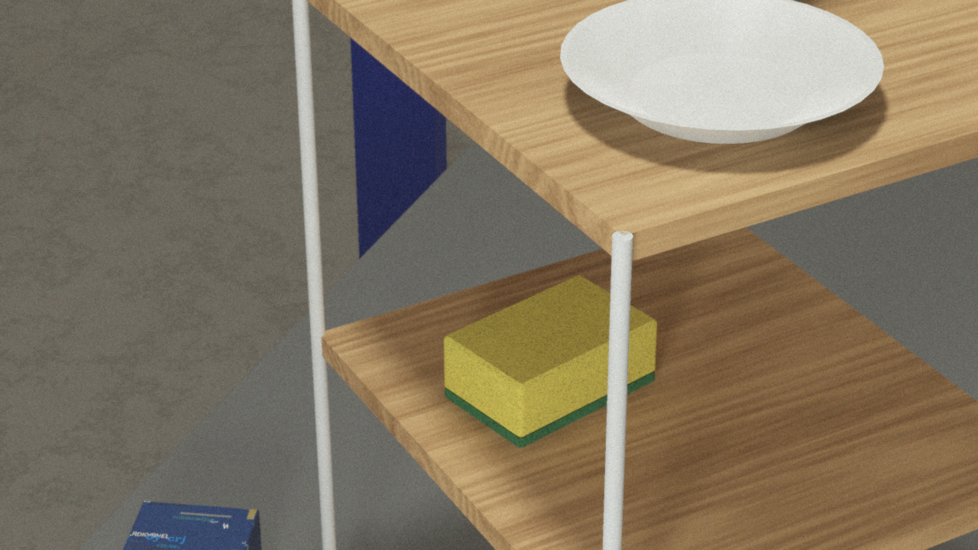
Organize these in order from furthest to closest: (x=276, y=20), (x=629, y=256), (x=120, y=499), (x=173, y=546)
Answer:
(x=276, y=20)
(x=120, y=499)
(x=173, y=546)
(x=629, y=256)

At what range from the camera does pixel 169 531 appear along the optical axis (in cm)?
133.2

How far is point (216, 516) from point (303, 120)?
31.6 cm

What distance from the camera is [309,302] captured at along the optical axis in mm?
1207

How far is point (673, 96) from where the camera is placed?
97.1 cm

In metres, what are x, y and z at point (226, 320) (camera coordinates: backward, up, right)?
(-3.415, -0.073, -0.419)

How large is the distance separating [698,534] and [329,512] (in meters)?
0.30

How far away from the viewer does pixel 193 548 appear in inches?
51.86

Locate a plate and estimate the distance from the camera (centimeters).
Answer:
(722, 66), 99.8 centimeters

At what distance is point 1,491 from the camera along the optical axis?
303.2 cm

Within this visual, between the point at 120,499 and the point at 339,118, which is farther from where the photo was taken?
the point at 339,118

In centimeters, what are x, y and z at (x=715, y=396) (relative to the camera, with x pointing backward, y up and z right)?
(-116.5, -6.6, 12.3)

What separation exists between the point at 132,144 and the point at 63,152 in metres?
0.13

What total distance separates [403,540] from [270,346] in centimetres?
193.6

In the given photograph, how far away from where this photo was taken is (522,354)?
3.701 ft

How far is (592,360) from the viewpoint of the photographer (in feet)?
3.72

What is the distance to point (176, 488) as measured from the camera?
4.876 feet
